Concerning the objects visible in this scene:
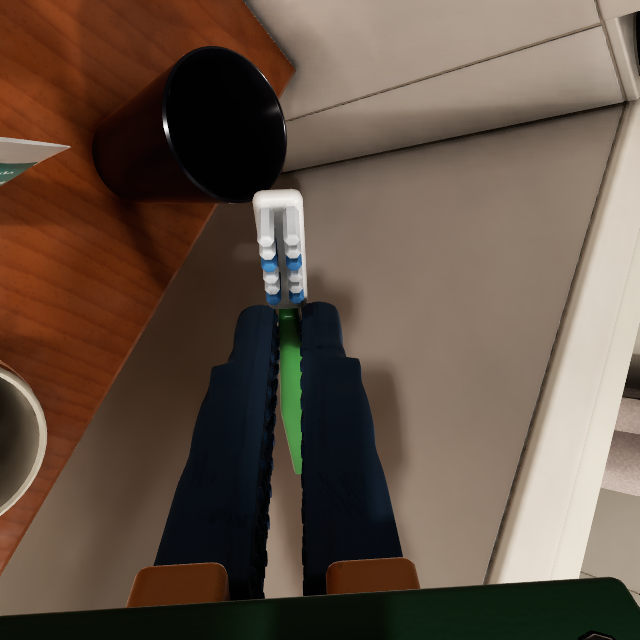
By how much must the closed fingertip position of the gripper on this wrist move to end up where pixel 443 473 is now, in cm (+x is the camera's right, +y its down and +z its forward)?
(7.7, 8.2, 12.3)

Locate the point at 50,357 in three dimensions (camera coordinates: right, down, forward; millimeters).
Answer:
(-163, 23, 319)

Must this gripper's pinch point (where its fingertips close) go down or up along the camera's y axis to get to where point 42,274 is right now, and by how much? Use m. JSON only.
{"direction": "up", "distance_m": 0.029}

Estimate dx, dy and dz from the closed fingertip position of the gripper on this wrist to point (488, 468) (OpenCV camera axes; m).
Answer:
(0.098, 0.075, 0.109)

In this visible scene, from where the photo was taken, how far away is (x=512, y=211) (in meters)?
0.360

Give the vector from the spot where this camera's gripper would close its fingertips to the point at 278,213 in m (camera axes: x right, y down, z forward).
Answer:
(0.000, -0.028, -0.041)

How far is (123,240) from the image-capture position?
13.63 inches

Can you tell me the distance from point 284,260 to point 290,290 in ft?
0.033

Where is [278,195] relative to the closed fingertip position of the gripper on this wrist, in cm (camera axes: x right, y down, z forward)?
(0.0, -3.2, -4.4)

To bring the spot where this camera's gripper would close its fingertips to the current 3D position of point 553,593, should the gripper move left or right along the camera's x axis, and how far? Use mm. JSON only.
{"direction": "right", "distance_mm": 35}

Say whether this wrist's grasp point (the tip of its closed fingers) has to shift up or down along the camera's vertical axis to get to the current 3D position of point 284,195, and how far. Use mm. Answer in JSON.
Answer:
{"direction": "up", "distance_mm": 32}

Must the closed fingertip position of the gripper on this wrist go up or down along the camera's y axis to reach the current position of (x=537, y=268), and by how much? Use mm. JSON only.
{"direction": "up", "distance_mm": 34}

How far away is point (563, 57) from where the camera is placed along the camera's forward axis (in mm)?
339

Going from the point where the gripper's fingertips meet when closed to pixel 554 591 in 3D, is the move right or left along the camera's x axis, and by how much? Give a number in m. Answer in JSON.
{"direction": "right", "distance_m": 0.035}

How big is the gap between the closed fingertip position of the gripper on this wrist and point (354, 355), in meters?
0.215

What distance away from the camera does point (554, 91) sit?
0.364m

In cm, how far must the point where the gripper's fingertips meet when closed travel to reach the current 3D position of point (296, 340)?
0.5

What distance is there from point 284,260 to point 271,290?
0.035 feet

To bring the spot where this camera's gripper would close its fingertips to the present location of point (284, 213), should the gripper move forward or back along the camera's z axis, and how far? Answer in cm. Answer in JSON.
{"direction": "back", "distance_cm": 4.3}

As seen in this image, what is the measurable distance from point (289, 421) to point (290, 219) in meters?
0.112
